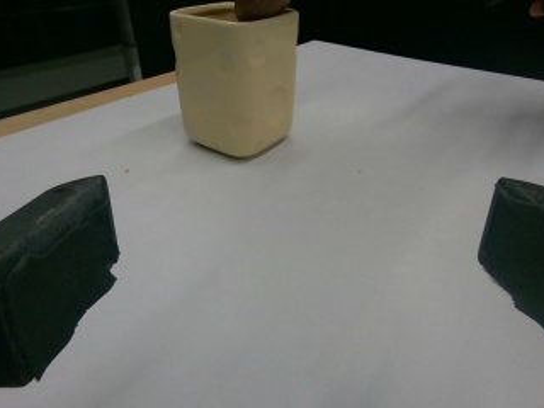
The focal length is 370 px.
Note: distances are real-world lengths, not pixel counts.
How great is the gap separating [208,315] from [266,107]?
0.177 meters

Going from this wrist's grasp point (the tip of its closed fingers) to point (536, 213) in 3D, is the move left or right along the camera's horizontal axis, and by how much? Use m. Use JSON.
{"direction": "right", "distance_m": 0.037}

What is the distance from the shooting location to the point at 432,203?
10.93 inches

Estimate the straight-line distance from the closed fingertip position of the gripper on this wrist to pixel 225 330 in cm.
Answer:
10.1

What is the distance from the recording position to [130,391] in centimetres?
15.8

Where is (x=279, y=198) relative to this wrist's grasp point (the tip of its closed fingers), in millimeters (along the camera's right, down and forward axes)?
(-4, -7, 167)

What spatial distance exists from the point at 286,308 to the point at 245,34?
0.607 ft

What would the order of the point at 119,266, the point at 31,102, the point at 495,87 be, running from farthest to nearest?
the point at 31,102, the point at 495,87, the point at 119,266

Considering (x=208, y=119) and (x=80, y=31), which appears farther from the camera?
(x=80, y=31)

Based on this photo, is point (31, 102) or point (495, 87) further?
point (31, 102)

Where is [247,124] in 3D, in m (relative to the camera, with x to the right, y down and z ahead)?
(-0.020, -0.064, 0.297)

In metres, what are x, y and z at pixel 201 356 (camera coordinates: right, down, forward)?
(-0.033, 0.071, 0.172)

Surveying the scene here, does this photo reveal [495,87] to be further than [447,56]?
No

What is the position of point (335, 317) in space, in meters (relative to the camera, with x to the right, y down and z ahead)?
(0.033, 0.059, 0.192)

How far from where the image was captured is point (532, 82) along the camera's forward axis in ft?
1.706

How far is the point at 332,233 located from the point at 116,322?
14.0 centimetres

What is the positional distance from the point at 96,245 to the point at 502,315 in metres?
0.205

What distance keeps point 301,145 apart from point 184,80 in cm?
12.0

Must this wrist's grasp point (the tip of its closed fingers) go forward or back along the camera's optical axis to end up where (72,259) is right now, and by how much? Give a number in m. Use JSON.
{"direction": "back", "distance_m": 0.040}

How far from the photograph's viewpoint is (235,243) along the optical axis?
0.236 m

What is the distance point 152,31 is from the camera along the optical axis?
163.4 centimetres

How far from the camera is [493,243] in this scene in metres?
0.076

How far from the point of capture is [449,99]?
1.500ft

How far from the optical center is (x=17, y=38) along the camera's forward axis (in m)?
1.420

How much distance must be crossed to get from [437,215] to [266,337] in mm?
160

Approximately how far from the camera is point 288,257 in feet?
0.745

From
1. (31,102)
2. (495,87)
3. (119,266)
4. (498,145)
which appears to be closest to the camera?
(119,266)
